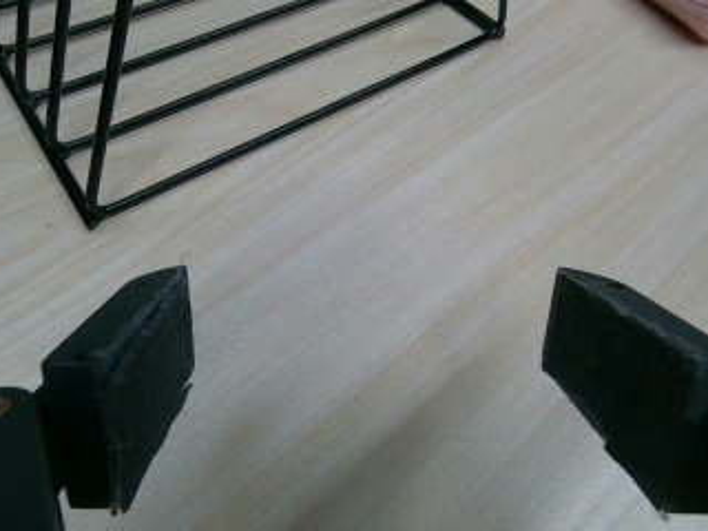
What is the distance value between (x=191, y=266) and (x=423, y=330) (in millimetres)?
74

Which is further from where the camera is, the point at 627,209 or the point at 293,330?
the point at 627,209

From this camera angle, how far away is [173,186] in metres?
0.161

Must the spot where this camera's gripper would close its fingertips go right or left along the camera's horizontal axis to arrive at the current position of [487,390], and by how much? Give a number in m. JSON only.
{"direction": "right", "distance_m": 0.034}

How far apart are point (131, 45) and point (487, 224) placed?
16.3 centimetres

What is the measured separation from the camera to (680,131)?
203mm

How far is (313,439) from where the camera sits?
0.412ft

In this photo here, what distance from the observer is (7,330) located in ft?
0.428

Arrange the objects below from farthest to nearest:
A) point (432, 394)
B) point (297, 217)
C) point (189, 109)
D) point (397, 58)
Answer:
point (397, 58) > point (189, 109) > point (297, 217) > point (432, 394)

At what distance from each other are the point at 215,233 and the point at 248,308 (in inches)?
1.16

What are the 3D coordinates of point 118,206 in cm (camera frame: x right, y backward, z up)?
(-7.7, -15.3, 1.9)

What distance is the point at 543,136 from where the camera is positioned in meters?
0.193

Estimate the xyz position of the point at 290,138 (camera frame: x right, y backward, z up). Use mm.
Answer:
(-24, -178, 47)

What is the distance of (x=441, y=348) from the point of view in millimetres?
143

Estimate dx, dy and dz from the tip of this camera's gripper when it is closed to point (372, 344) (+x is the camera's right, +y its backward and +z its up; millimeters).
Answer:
(2, -27, -15)

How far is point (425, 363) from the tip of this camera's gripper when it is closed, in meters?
0.037

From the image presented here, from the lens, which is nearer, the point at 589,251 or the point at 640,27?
the point at 589,251

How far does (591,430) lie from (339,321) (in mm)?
76

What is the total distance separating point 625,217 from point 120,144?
18.3cm

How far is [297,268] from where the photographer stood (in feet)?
0.495

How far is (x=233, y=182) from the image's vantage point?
165 millimetres

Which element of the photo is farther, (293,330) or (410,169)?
(410,169)

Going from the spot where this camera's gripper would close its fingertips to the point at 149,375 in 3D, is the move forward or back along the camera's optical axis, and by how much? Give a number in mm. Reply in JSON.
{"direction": "back", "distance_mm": 40}

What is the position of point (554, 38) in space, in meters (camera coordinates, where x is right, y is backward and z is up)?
(0.093, -0.228, 0.106)

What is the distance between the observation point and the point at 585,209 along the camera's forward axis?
176 millimetres

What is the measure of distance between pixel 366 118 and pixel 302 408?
0.373ft

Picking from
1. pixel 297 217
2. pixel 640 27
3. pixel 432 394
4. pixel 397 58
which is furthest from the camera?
pixel 640 27
